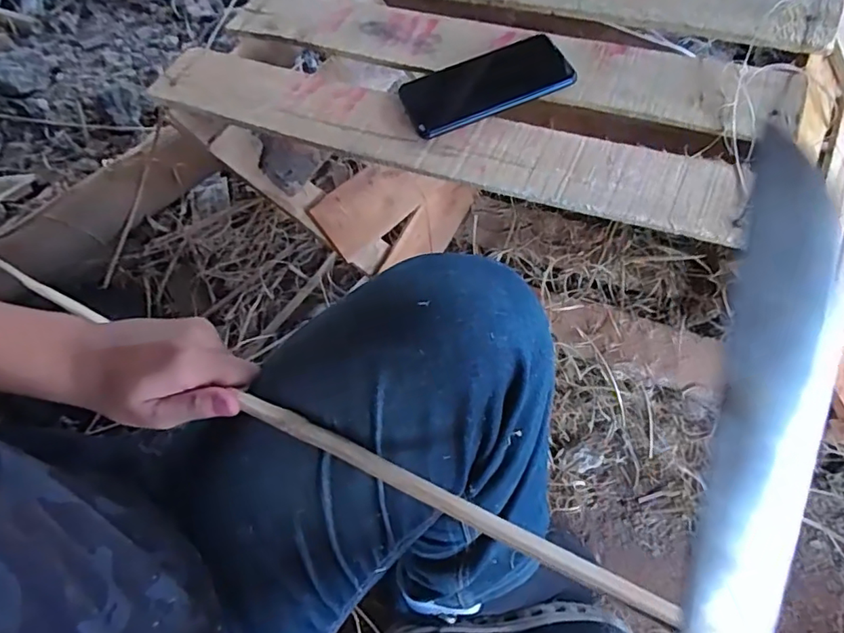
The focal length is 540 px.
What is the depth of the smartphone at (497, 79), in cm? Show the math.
Opposite edges: (407, 115), (565, 57)
Physical span across the view ≈ 15.8 cm
Span in the image = sqrt((565 - 407)^2 + (115 - 57)^2) = 168 px
Depth = focal length * physical span / span in the image = 540 * 15.8 / 168 = 50.8 cm
